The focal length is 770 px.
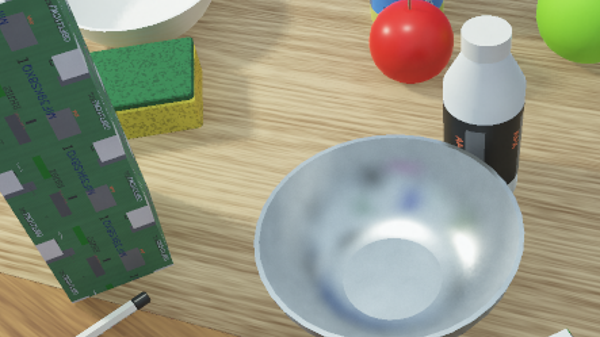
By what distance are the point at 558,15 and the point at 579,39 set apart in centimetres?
2.4

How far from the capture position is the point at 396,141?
512 mm

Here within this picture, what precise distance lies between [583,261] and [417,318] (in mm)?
116

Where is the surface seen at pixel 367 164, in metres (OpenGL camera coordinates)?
(0.046, 0.003, -0.521)

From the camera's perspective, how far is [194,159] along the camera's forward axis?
0.60 metres

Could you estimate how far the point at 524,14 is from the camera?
67.0 centimetres

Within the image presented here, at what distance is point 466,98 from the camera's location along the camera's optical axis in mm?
466

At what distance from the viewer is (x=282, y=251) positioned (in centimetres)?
49.0

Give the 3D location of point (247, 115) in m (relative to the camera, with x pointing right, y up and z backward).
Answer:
(-0.041, 0.042, -0.628)

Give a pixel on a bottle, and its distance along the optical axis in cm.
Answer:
(486, 98), 46.1 cm

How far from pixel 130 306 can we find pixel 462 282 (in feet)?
0.69

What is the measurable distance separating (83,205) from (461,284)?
0.767ft

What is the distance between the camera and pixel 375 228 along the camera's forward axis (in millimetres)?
522

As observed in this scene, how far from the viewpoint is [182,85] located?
0.61m

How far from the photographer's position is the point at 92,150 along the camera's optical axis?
0.45 meters
